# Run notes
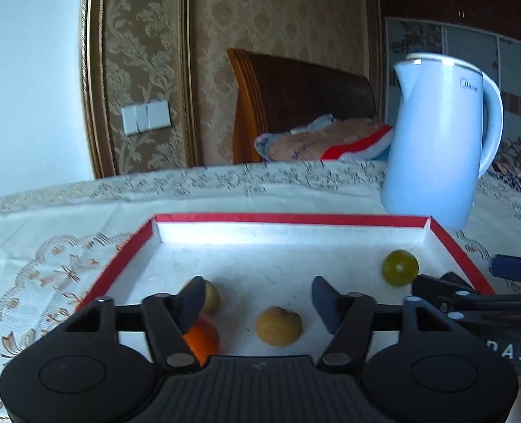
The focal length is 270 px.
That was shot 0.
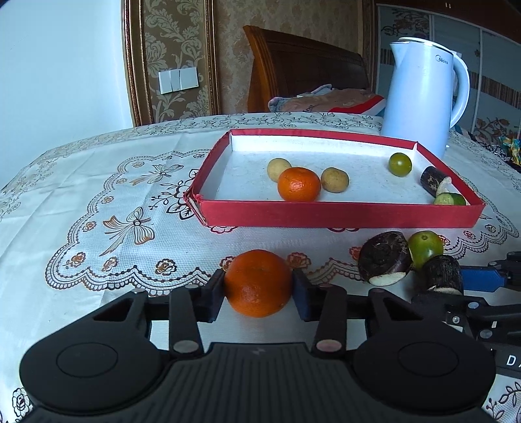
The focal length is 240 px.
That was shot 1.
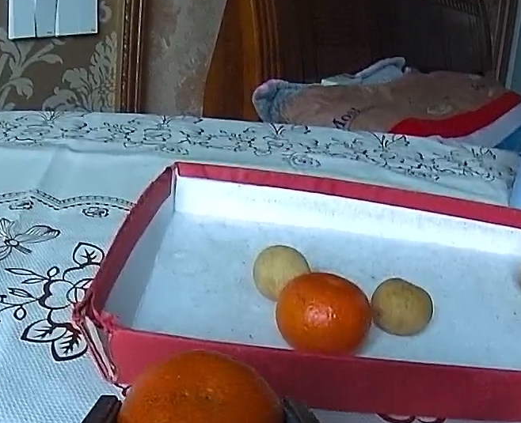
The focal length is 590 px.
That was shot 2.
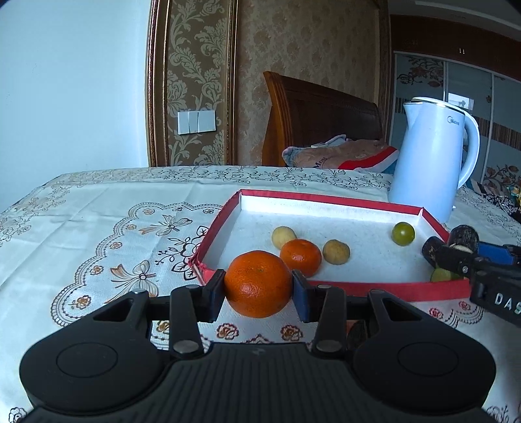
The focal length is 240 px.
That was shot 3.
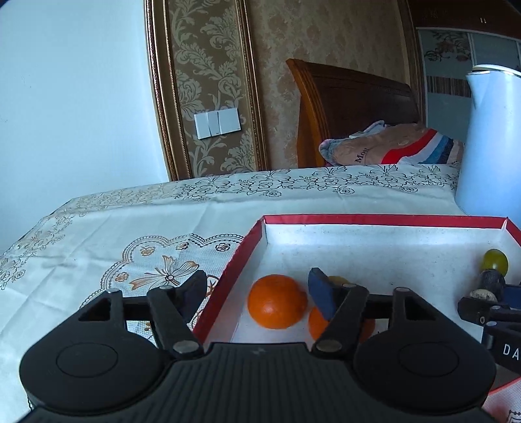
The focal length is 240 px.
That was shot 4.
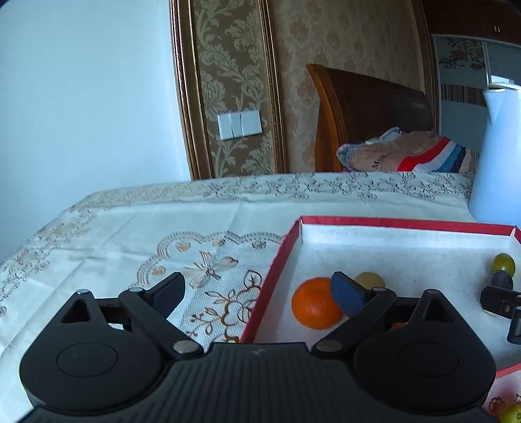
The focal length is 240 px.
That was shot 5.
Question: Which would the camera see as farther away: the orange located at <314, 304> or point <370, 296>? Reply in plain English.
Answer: The orange located at <314, 304> is farther.

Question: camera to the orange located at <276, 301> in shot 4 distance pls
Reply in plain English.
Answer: That's 16.1 centimeters.

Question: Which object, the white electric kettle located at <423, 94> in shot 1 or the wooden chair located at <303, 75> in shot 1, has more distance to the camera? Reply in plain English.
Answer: The wooden chair, by depth.

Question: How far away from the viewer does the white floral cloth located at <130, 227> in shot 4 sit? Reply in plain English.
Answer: Looks like 35.4 centimeters.

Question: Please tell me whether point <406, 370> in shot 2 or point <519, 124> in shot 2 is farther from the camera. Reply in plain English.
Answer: Point <519, 124> in shot 2 is the more distant one.

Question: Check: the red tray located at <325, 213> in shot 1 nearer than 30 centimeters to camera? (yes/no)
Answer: Yes.

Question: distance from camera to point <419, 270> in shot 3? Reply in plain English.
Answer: Its depth is about 25.7 centimeters.

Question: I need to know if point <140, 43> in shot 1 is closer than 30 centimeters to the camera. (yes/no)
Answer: No.

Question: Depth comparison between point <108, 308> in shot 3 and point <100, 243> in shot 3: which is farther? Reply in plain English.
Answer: It would be point <100, 243> in shot 3.

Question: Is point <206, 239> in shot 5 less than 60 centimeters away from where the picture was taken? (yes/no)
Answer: Yes.

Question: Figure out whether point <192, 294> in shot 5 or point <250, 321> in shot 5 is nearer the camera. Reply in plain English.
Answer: Point <250, 321> in shot 5 is closer to the camera.

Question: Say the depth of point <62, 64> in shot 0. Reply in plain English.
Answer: About 54.6 centimeters.

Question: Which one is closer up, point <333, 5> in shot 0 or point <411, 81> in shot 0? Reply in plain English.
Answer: Going with point <411, 81> in shot 0.

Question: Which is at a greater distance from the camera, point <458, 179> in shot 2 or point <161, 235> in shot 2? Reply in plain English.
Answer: That's point <458, 179> in shot 2.

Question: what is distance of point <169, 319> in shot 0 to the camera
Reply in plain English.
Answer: Point <169, 319> in shot 0 sits about 7.9 centimeters away.

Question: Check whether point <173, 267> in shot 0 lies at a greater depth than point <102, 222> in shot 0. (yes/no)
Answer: No.

